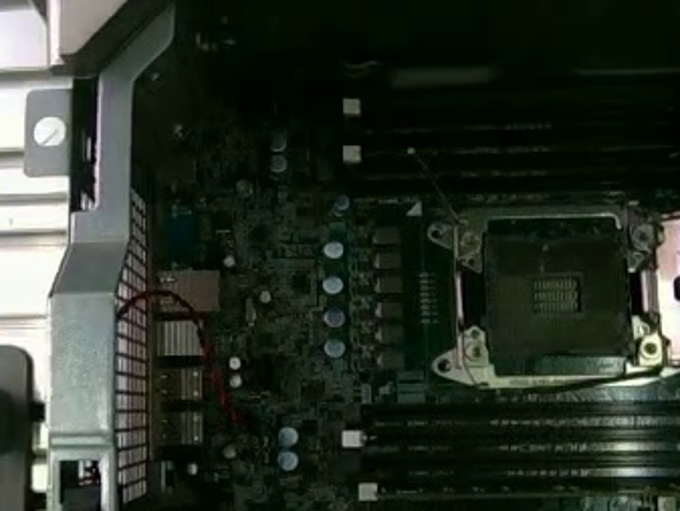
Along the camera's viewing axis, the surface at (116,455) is 18 cm out.
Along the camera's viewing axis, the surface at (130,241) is 21 cm out.
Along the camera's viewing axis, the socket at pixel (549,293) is 34 cm out.
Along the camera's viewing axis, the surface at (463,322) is 33 cm out.
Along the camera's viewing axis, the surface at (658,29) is 31 cm out.
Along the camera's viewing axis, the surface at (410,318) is 34 cm out.
